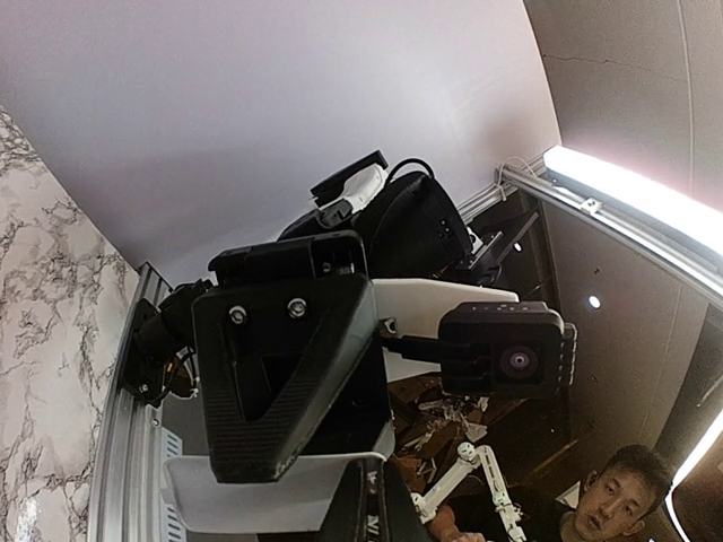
Prompt: In this picture, how far from the camera is the point at x=85, y=368? Reply in plain English.
Response: It's about 350mm away.

Prompt: How much distance lies between the point at x=690, y=153 and the point at x=506, y=153, point to point? Reply in plain English.
Response: approx 1408mm

Prompt: hey which is further back, the point at x=537, y=412 or the point at x=282, y=40
Reply in plain English.
Response: The more distant is the point at x=537, y=412.

Prompt: Which of the point at x=157, y=114 and the point at x=581, y=270 is the camera farther from? Reply in plain English.
Response: The farther one is the point at x=581, y=270.

Prompt: How far is the point at x=537, y=412 to the point at x=282, y=40? Reply in plain English.
Response: Looks like 4914mm.

Prompt: Work out how far the point at x=690, y=153 is from the camera's viewpoint. Reply in plain English.
Response: I'd estimate 1332mm.

Prompt: distance from camera to the point at x=506, y=153? Reply in plain English.
Response: It's about 798mm away.

Prompt: how far away is the point at x=581, y=270 from the point at x=157, y=114
Reply in plain English.
Response: About 3334mm apart.

